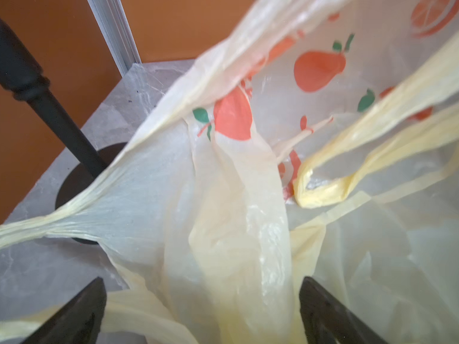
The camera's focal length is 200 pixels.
Operator: Does the black stand at 17,61 lie closer than 30 centimetres to the tips of the claw? Yes or no?
Robot: yes
